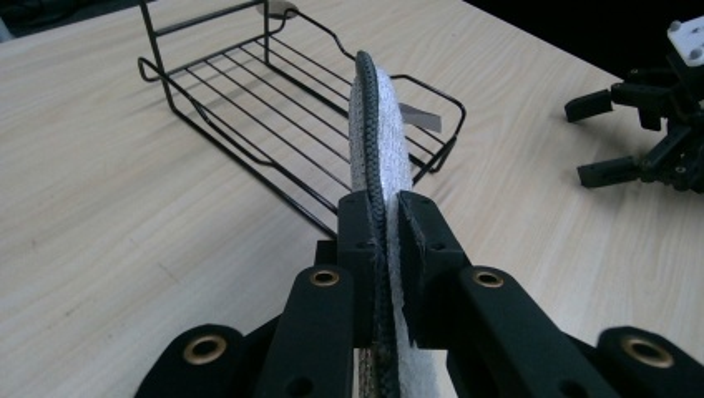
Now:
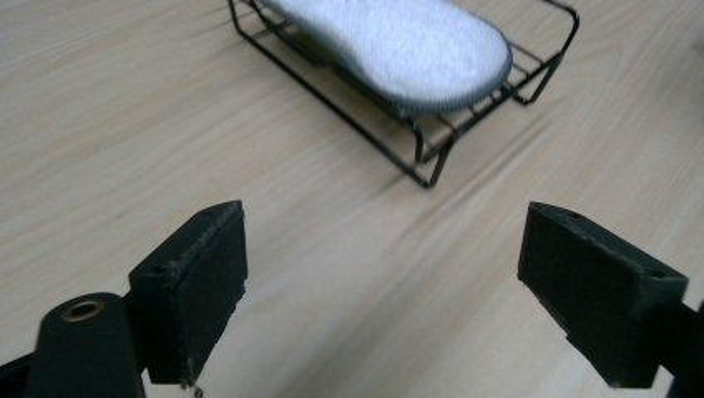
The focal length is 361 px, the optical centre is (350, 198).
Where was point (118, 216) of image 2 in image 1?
[66, 313]
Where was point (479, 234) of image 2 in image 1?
hidden
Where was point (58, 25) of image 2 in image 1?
out of view
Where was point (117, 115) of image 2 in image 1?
[53, 205]
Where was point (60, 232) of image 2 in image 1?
[0, 340]
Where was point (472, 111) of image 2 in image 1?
hidden
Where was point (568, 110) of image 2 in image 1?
[465, 175]
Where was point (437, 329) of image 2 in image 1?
hidden
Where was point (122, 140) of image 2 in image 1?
[62, 231]
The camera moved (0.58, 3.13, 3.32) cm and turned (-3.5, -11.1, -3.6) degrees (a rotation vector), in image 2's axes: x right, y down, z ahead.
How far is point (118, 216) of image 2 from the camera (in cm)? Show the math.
Same point in image 1: (66, 313)
Lens distortion: small
With the camera's turn undone = (66, 313) rotated by (3.5, 11.1, 3.6) degrees = (164, 264)
Shift in y = 264 - 216 = 48 px
Pixels from centre = 264 - 198 = 66 px
Depth = (focal length · move down - pixels from centre · move ahead) / shift = (361 · 3.13 - 66 · 3.32) / 48 = (1129.93 - 219.12) / 48 = 910.81 / 48 = 19.0 cm
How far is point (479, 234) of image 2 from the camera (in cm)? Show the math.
Same point in image 1: hidden, so can't triangulate
Estimated depth ≈ 19.0 cm
